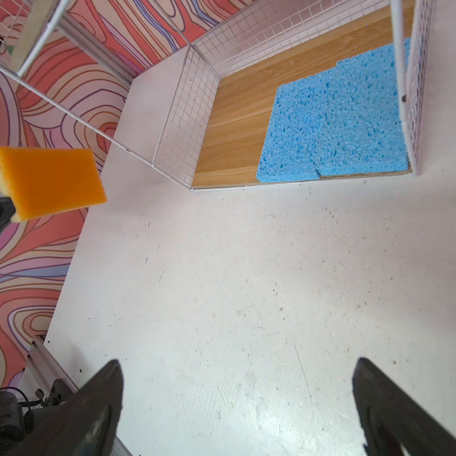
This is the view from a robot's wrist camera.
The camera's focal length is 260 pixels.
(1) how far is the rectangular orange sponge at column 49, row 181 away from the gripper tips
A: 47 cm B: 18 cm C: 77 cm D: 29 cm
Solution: D
